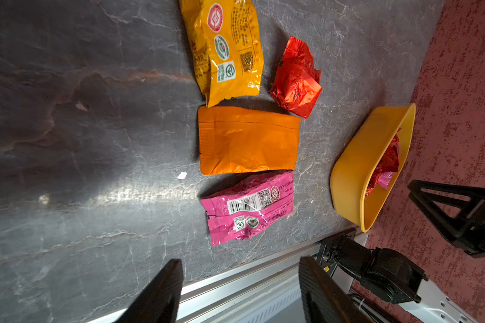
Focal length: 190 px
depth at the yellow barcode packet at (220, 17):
4.9 inches
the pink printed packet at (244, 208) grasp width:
2.2 inches
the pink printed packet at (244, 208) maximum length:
4.0 inches
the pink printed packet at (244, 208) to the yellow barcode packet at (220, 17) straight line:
5.9 inches
